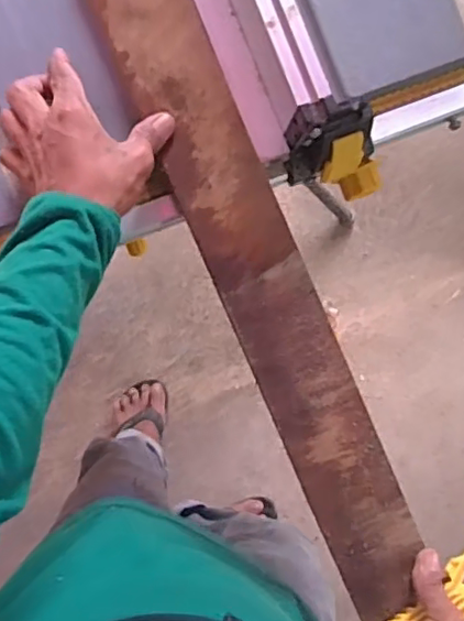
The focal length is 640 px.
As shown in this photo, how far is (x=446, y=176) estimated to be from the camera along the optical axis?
4.851ft

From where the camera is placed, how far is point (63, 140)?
495 mm

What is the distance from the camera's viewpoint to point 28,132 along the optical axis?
1.693 feet

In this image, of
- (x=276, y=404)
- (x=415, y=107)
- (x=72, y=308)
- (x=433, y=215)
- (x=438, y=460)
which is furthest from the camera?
(x=433, y=215)

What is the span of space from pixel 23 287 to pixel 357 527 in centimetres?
34.8

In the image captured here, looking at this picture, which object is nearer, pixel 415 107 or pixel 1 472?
pixel 1 472

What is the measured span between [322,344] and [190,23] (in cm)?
30.7

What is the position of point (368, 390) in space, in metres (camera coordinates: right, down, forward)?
(0.299, 0.174, 1.392)

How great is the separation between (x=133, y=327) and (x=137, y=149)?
36.72 inches

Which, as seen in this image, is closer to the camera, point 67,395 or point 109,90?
point 109,90

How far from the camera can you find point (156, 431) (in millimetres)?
1323

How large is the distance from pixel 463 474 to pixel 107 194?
1.107m

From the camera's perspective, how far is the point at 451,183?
1.484m

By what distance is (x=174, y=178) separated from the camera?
564 mm

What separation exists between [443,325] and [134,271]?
0.700 metres

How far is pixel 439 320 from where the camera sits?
1441mm

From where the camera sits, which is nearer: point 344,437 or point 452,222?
point 344,437

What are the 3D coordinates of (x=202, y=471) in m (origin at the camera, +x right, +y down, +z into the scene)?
(-0.061, 0.339, 1.353)

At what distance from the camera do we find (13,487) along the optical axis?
0.395 m

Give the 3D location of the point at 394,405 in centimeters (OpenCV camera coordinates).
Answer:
(35.0, 20.5, 137.3)

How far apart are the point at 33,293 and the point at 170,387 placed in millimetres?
1013

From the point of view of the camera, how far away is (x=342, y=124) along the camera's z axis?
541 mm

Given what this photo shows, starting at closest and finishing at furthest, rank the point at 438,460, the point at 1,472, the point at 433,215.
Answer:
the point at 1,472
the point at 438,460
the point at 433,215
